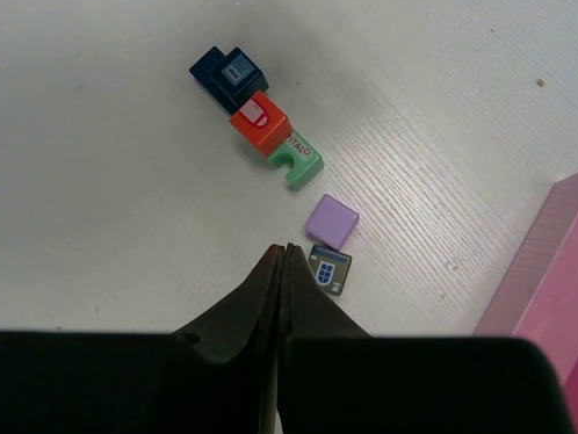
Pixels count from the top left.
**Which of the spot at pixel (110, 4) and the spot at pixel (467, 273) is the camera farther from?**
the spot at pixel (110, 4)

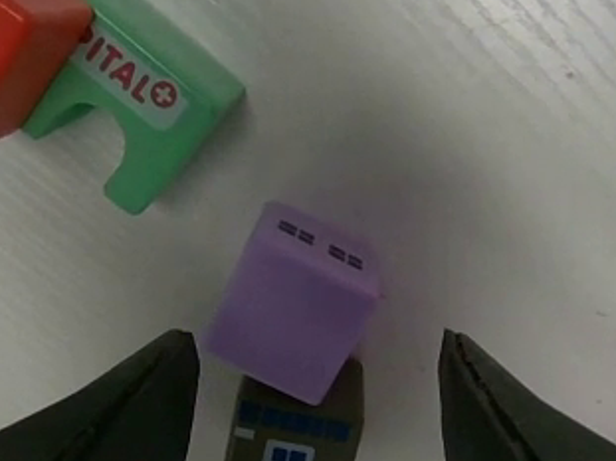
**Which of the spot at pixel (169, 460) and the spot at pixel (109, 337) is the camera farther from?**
the spot at pixel (109, 337)

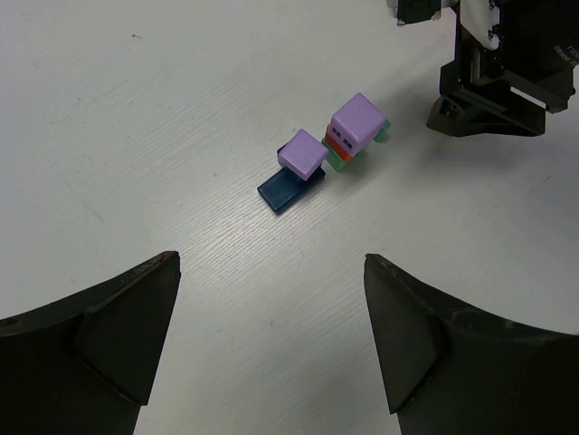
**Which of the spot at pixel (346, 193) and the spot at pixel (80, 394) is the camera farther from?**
the spot at pixel (346, 193)

